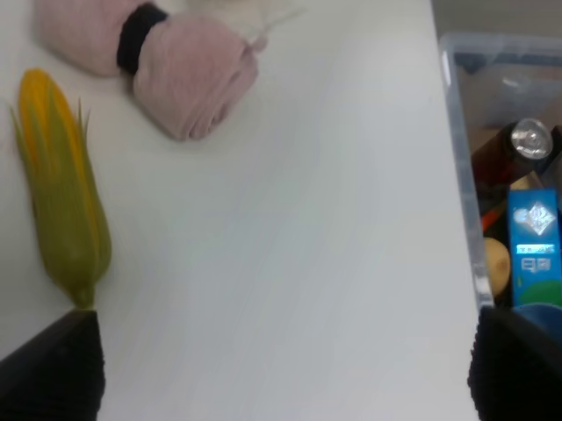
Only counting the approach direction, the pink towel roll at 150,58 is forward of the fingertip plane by 32.7 cm.
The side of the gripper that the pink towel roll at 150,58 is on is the left.
